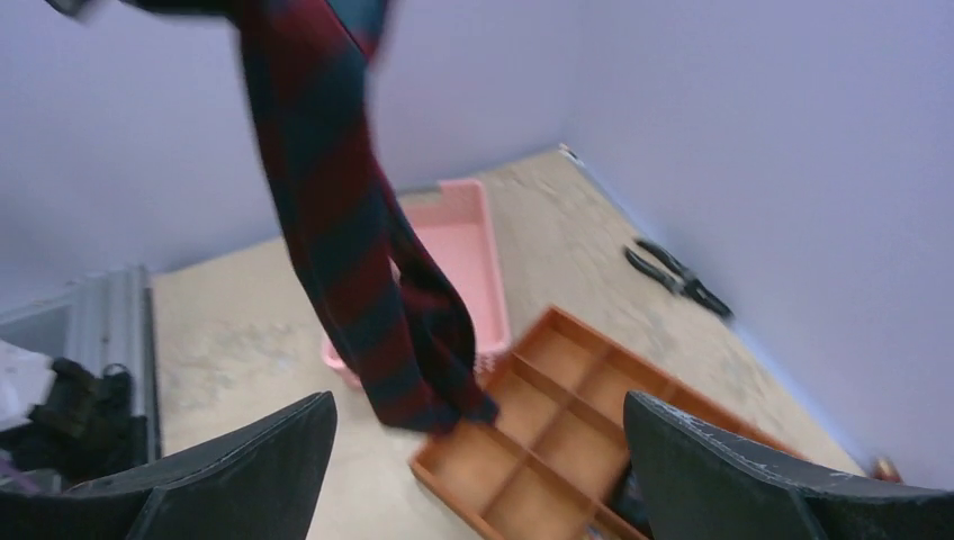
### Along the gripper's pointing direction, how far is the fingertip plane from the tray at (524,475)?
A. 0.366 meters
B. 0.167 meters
B. 0.167 meters

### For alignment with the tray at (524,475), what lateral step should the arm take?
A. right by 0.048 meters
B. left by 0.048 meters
A. right by 0.048 meters

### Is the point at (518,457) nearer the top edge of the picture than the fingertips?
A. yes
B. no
B. no

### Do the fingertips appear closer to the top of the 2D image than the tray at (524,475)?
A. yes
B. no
A. yes

